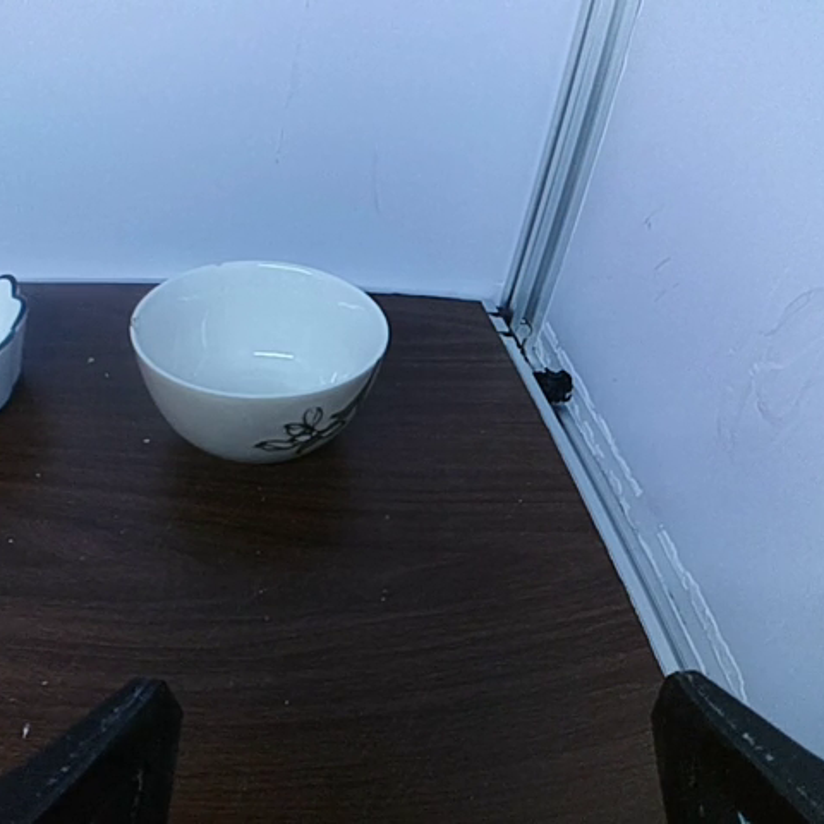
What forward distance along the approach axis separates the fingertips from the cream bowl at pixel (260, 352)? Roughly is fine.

23 centimeters

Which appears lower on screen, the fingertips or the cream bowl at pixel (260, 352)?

the fingertips

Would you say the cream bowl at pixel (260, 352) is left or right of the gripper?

left

